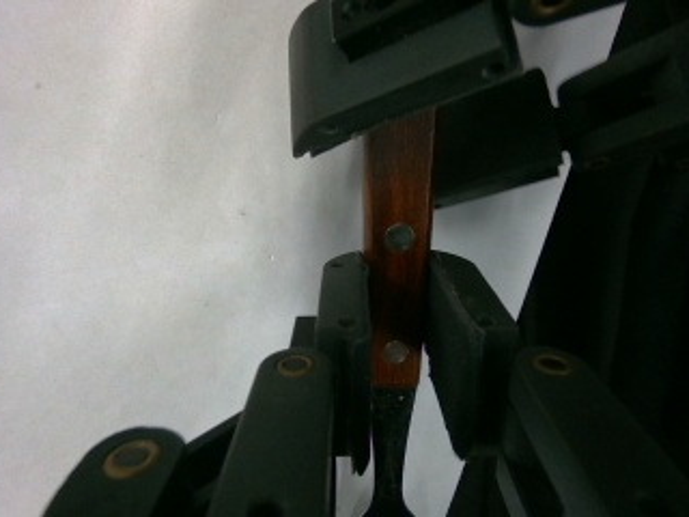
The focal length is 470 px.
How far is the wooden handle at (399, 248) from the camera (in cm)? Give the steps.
Physical span: about 1.2 cm
Endpoints: (364, 248), (429, 248)
Apparent span = 429 - 364 = 65 px
Distance = focal length * physical span / apparent span = 470 * 1.2 / 65 = 8.7 cm
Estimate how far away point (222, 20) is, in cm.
11.9
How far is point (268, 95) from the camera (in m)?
0.123
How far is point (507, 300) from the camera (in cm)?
14.3
